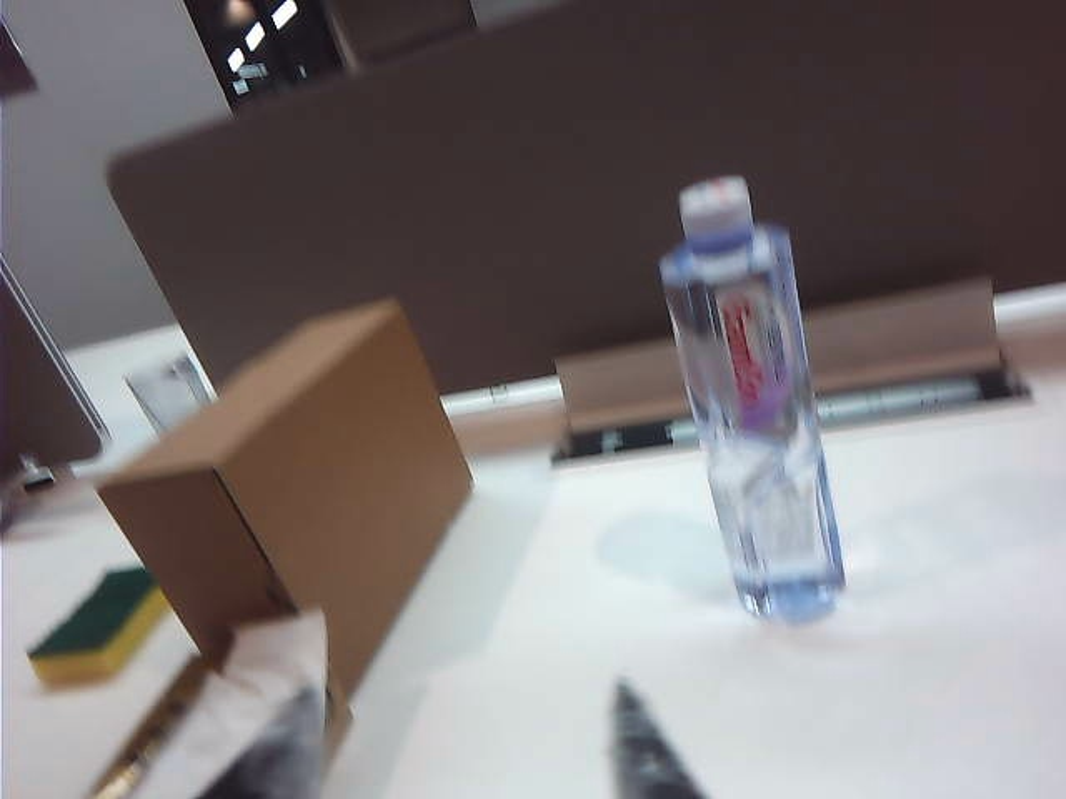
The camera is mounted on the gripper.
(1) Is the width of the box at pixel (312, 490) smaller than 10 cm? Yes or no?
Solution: no
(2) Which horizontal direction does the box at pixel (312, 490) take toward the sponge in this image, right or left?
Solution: left
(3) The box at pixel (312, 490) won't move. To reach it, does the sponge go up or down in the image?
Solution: up
